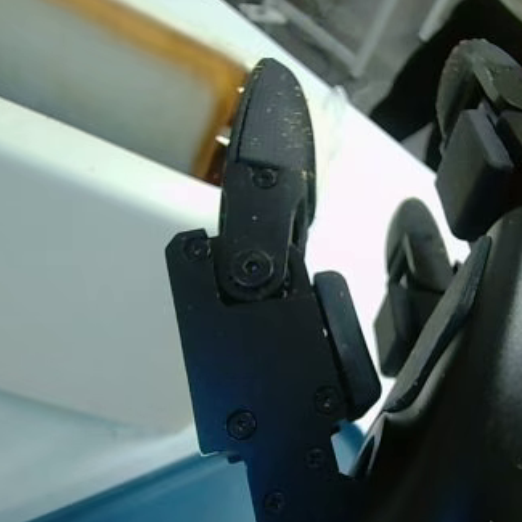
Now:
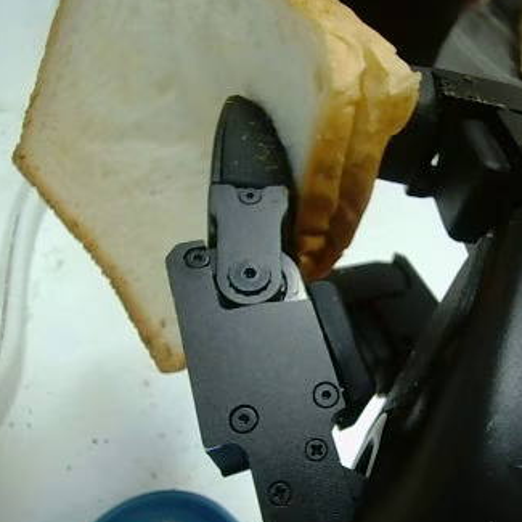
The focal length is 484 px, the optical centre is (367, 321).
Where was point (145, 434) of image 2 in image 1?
hidden
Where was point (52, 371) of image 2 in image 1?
hidden
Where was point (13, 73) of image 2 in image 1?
hidden
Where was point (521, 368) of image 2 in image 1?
on the gripper
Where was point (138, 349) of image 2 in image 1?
hidden
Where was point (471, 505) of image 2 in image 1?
on the gripper
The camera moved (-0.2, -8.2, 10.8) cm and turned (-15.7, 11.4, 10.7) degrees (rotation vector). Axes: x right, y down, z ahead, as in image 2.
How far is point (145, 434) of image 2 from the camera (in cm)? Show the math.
Same point in image 1: hidden, so can't triangulate
Depth ~ 21.4 cm
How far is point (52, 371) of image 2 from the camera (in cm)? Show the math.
Same point in image 1: hidden, so can't triangulate
Depth ~ 20.8 cm
